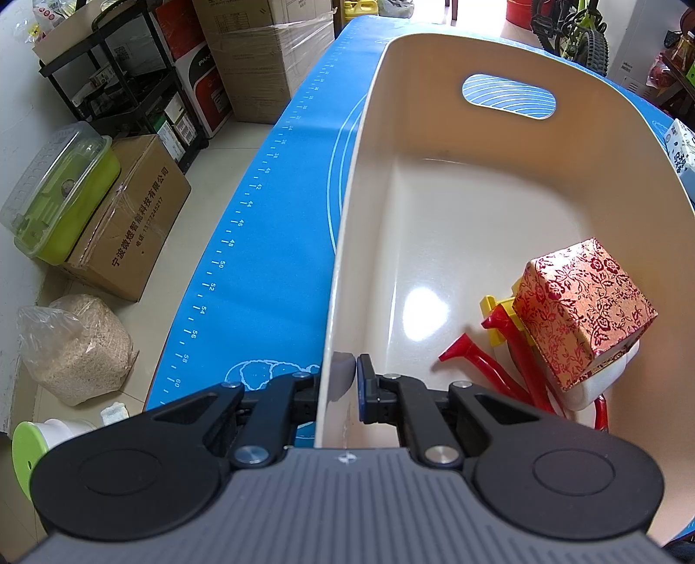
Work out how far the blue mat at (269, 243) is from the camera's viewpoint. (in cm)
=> 24.3 cm.
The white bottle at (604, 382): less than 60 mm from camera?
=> No.
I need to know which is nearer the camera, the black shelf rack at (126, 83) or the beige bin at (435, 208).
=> The beige bin.
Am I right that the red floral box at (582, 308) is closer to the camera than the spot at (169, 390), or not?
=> Yes.
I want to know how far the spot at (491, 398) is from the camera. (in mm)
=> 79 mm.
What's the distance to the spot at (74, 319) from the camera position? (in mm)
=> 542 mm.
